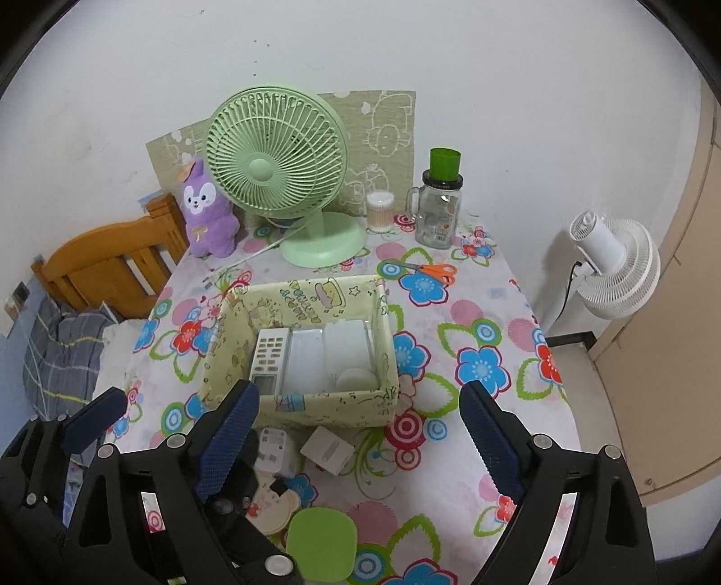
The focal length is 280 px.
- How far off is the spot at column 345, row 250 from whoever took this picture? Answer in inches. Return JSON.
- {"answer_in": 19.8}
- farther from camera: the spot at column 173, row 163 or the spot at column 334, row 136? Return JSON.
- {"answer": "spot at column 173, row 163"}
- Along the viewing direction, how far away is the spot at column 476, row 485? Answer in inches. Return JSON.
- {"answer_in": 9.6}
